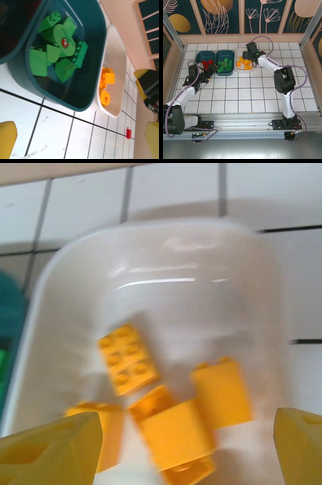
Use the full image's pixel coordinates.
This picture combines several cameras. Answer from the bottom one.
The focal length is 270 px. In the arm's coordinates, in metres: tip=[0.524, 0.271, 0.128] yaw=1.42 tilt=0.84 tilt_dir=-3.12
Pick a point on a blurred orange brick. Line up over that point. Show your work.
Blurred orange brick: pixel (177, 435)
Where the gripper would land: (210, 425)
Gap right in the picture ≈ -0.019 m
Gap up in the picture ≈ -0.005 m
Picture right, in the arm's axes = (cos(yaw), sin(yaw)) = (cos(1.42), sin(1.42)) = (0.150, 0.989)
Picture up, in the arm's axes = (-sin(yaw), cos(yaw)) = (-0.989, 0.150)
Move = gap right × picture right + gap up × picture up = -0.019 × (0.150, 0.989) + (-0.005) × (-0.989, 0.150) = (0.002, -0.020) m
New position = tip + move = (0.524, 0.271) + (0.002, -0.020) = (0.526, 0.251) m
Length of the move = √(0.002² + (-0.020)²) = 0.02010 m
Already lined up (within 0.02 m)? 0.02010 ≥ 0.02, so no
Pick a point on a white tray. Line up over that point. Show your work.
White tray: pixel (166, 251)
Where the gripper would land: (210, 425)
Gap right in the picture ≈ -0.023 m
Gap up in the picture ≈ 0.121 m
Picture right, in the arm's axes = (cos(yaw), sin(yaw)) = (cos(1.42), sin(1.42)) = (0.150, 0.989)
Picture up, in the arm's axes = (-sin(yaw), cos(yaw)) = (-0.989, 0.150)
Move = gap right × picture right + gap up × picture up = -0.023 × (0.150, 0.989) + 0.121 × (-0.989, 0.150) = (-0.123, -0.005) m
New position = tip + move = (0.524, 0.271) + (-0.123, -0.005) = (0.401, 0.266) m
Length of the move = √((-0.123)² + (-0.005)²) = 0.123 m
Already lined up (within 0.02 m)? 0.123 ≥ 0.02, so no
